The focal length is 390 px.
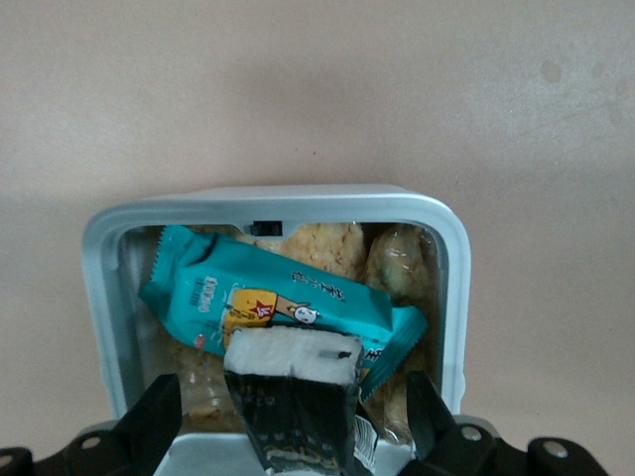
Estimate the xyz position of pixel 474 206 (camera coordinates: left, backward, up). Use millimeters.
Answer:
(-101, -251, 22)

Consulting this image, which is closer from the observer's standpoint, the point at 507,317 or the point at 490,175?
the point at 490,175

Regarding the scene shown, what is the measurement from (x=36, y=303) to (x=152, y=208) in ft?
0.752

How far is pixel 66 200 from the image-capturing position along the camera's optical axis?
10.85 inches

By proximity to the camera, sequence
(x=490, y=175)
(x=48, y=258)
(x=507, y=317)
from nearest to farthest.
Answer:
(x=490, y=175), (x=507, y=317), (x=48, y=258)

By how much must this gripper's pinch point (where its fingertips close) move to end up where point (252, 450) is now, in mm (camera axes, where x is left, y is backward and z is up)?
(20, -11, -37)

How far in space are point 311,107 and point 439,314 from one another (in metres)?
0.159

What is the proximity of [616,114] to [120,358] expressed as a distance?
302mm

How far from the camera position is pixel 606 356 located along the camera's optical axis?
10.45 inches

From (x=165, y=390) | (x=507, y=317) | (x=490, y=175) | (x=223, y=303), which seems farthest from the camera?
(x=507, y=317)

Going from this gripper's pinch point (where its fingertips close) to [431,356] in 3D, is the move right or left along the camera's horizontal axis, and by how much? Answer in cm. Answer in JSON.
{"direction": "right", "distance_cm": 5.9}

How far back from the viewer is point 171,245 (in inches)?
6.22

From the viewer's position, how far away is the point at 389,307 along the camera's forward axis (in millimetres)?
171

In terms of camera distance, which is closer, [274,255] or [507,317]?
[274,255]

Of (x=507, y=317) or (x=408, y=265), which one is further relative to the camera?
(x=507, y=317)

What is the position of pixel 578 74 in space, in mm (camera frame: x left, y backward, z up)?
(-155, -228, 99)

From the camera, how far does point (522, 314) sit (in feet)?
0.866

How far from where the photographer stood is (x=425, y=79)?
236 mm

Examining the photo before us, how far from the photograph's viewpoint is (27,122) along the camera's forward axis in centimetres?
26.5

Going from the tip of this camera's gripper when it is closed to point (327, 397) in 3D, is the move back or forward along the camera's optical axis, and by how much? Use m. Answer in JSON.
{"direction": "back", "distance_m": 0.028}

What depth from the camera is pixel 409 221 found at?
13.6 cm

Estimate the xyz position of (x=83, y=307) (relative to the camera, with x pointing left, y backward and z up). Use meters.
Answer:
(0.182, -0.293, -0.053)

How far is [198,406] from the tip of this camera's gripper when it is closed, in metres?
0.048

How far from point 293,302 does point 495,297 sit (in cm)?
17.0

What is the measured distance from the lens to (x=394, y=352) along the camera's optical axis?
172 millimetres

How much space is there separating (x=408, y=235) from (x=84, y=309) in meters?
0.259

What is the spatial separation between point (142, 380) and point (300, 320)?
0.276 ft
